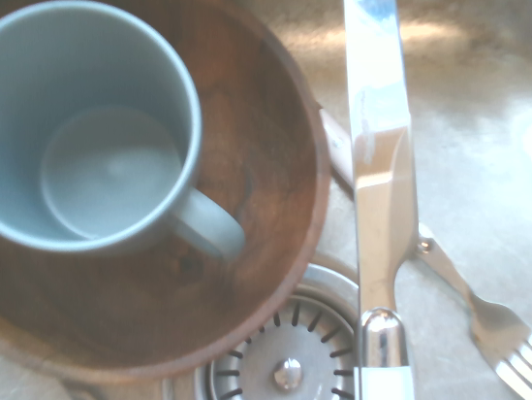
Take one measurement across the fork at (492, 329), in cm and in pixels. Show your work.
Actual size ≈ 2.4 cm
Endpoints: (477, 345), (511, 311)
Size in pixels = √((511 - 477)² + (345 - 311)²) = 48 px
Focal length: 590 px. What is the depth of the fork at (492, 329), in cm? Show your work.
Depth = focal length · actual size / size in pixels = 590 · 2.4 / 48 = 29.5 cm
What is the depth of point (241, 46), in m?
0.271
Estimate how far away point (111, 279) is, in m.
0.274
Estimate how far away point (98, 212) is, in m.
0.264
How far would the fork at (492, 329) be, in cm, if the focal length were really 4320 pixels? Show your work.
Depth = focal length · actual size / size in pixels = 4320 · 2.4 / 48 = 216.0 cm
